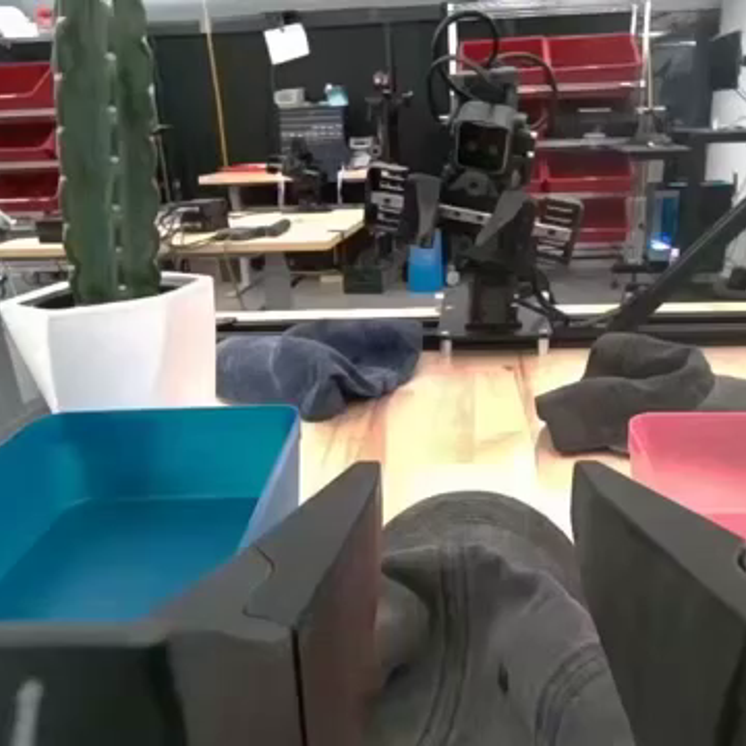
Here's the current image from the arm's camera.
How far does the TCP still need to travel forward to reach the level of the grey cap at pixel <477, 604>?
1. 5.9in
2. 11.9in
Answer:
1
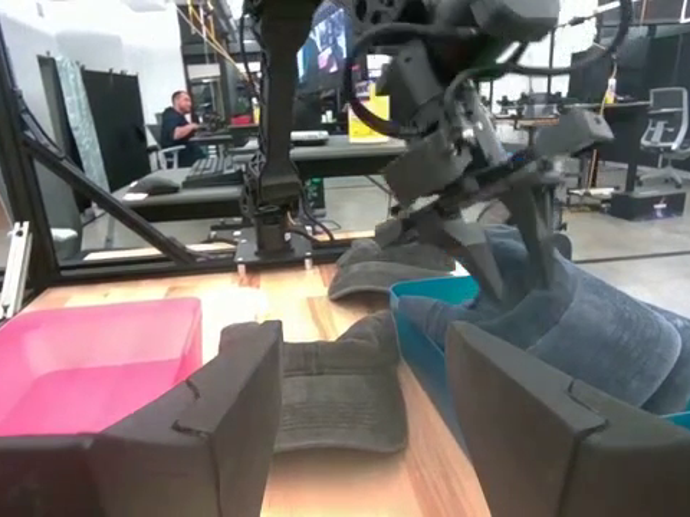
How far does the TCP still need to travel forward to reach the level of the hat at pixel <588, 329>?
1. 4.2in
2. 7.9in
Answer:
2
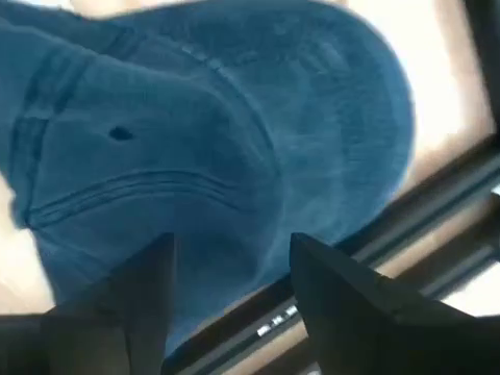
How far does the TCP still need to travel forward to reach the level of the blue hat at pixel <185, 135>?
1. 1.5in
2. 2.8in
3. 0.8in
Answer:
1
